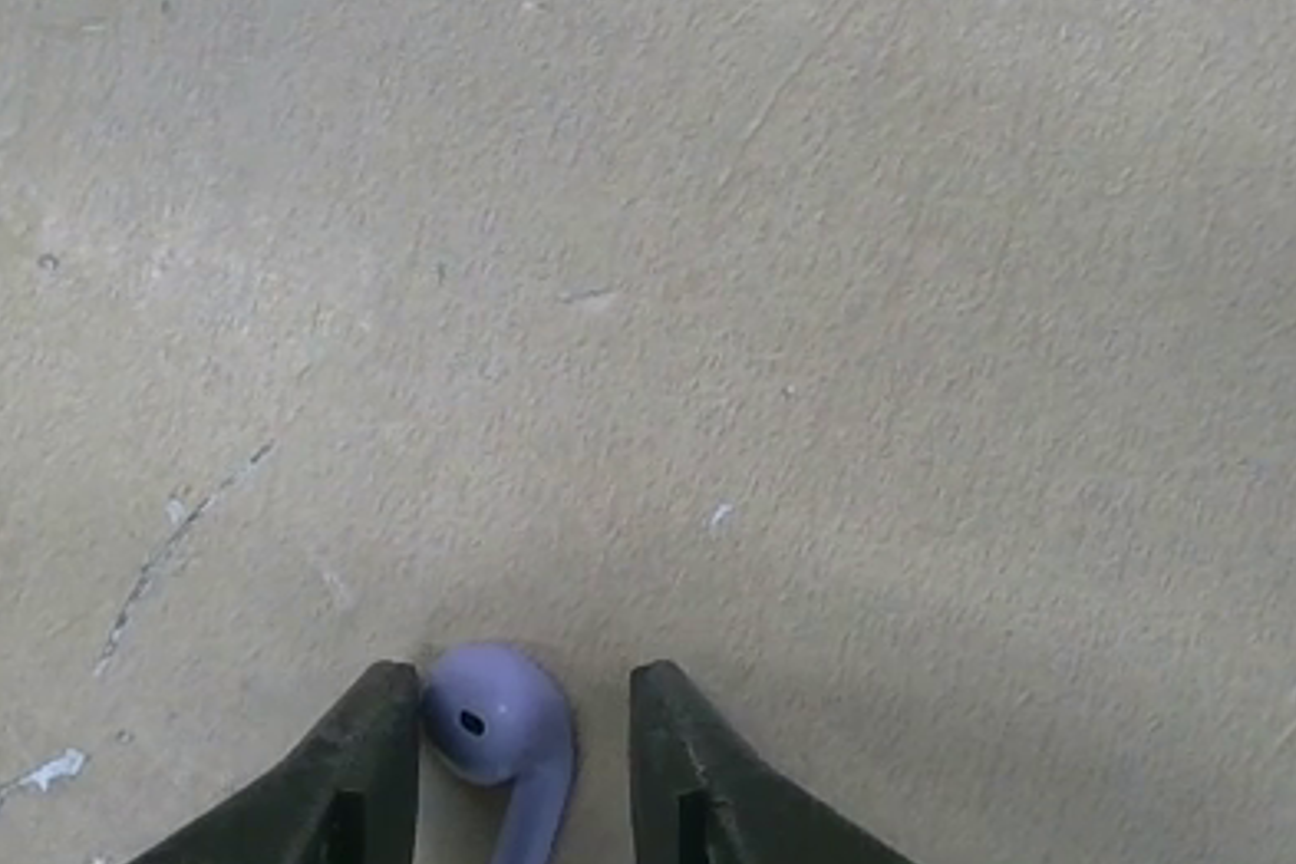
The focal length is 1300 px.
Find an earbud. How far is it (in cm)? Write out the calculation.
Location: (499, 727)
Endpoints: (468, 643), (549, 859)
Size in pixels = √((549 − 468)² + (859 − 643)²) = 231 px
Physical size ≈ 2.8 cm
Distance = focal length × physical size / size in pixels = 1300 × 2.8 / 231 = 15.8 cm
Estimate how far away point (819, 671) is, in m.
0.15
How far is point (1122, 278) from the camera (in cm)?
14.2
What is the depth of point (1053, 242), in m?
0.14
